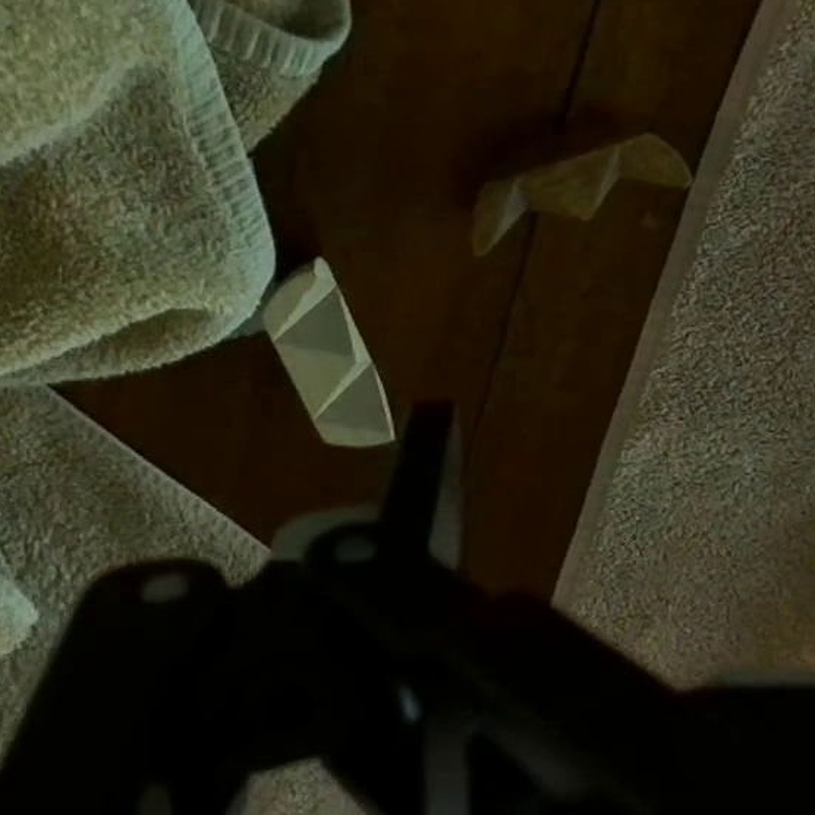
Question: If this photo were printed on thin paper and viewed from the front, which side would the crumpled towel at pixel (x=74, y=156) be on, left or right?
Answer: left

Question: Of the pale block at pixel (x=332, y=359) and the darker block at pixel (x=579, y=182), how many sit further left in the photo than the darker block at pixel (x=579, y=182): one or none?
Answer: one

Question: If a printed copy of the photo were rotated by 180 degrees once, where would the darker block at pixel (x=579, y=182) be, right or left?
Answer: left

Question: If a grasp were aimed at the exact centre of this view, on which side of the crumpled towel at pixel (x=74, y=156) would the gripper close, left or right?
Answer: right

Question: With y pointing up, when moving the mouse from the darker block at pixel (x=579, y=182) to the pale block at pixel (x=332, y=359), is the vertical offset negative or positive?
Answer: negative

